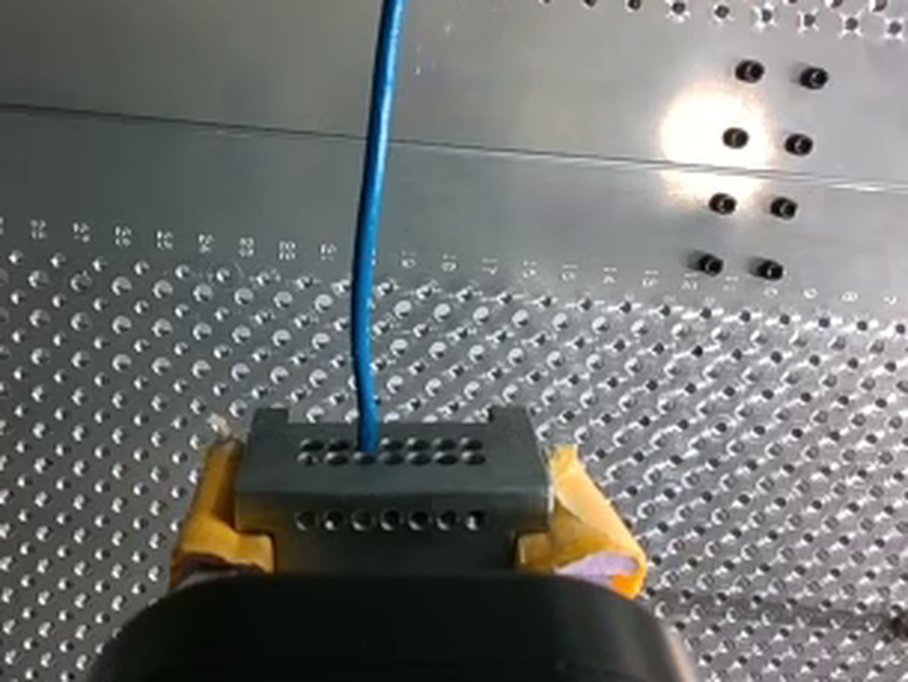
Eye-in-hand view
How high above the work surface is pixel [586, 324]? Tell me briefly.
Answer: It's 0 millimeters up.
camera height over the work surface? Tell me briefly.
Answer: The camera is at 433 millimeters.
